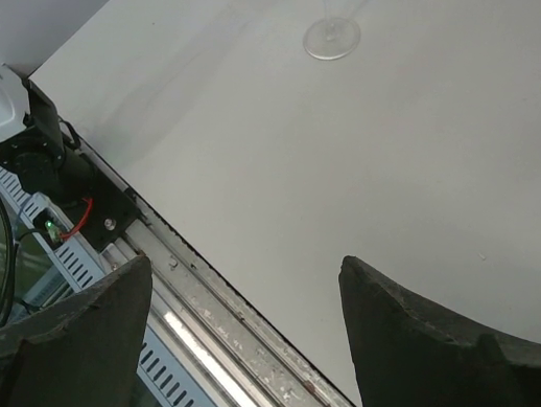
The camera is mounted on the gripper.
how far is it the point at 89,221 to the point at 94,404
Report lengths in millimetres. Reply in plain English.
The real-world distance between the point at 89,221 and the point at 94,404 is approximately 433 mm.
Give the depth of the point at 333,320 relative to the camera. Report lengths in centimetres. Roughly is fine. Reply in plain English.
The range from the camera to the point at 333,320 is 39 cm.
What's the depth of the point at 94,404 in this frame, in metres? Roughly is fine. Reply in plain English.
The camera sees the point at 94,404 at a depth of 0.09 m.
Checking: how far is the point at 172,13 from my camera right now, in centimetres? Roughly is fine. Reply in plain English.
The distance between the lens and the point at 172,13 is 61 cm.
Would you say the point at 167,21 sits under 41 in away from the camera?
yes
